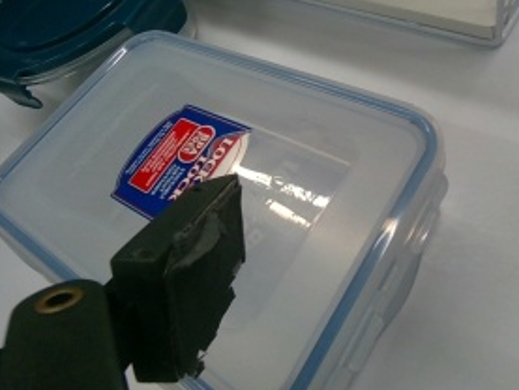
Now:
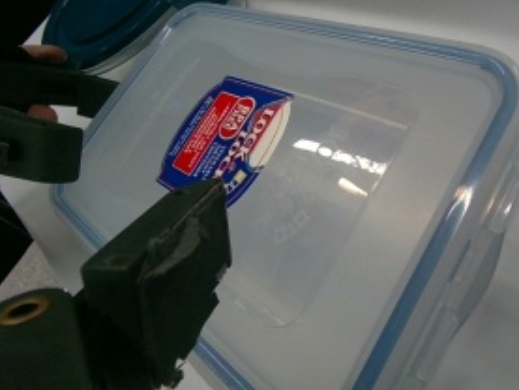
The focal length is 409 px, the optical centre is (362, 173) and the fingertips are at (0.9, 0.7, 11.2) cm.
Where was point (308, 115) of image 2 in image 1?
[264, 147]
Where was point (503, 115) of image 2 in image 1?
[424, 162]
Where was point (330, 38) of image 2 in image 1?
[286, 82]
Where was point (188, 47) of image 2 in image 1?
[145, 72]
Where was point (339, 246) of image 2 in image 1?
[287, 264]
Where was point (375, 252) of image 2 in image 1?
[317, 269]
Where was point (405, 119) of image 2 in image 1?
[348, 158]
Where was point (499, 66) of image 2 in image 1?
[424, 123]
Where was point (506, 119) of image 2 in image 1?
[427, 165]
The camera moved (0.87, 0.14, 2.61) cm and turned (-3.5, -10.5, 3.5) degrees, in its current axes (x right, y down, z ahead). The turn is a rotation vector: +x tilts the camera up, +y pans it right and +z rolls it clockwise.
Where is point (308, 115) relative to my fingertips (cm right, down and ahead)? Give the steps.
Same point in image 1: (264, 147)
Lens distortion: small
With the camera's turn undone = (264, 147) rotated by (3.5, 10.5, -3.5) degrees = (338, 126)
Disparity in x = 338 - 308 = 30 px
Pixels from centre = 338 - 362 = -24 px
Depth = (focal length × move right - pixels from centre × move ahead) / disparity = (409 × 0.87 - (-24) × 2.61) / 30 = (355.83 - (-62.64)) / 30 = 418.47 / 30 = 13.9 cm
Right of the camera = (x - centre x) × depth / focal length = (308 - 362) × 13.9 / 409 = -1.8 cm
Down from the camera = (y - centre y) × depth / focal length = (115 - 173) × 13.9 / 409 = -2.0 cm
Offset = (right, down, depth) - fingertips = (-1.8, -2.0, 13.9) - (0.9, 0.7, 11.2) = (-2.7, -2.7, 2.7) cm
Between the fingers? no
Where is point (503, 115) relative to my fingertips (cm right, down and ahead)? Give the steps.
Same point in image 1: (424, 162)
Lens distortion: small, but the shift is too small to rely on once the turn is undone
Depth ≈ 11.1 cm
Right of the camera = (x - centre x) × depth / focal length = (503 - 362) × 11.1 / 409 = 3.8 cm
Down from the camera = (y - centre y) × depth / focal length = (115 - 173) × 11.1 / 409 = -1.6 cm
Offset = (right, down, depth) - fingertips = (3.8, -1.6, 11.1) - (0.9, 0.7, 11.2) = (2.9, -2.3, -0.1) cm
Between the fingers? no
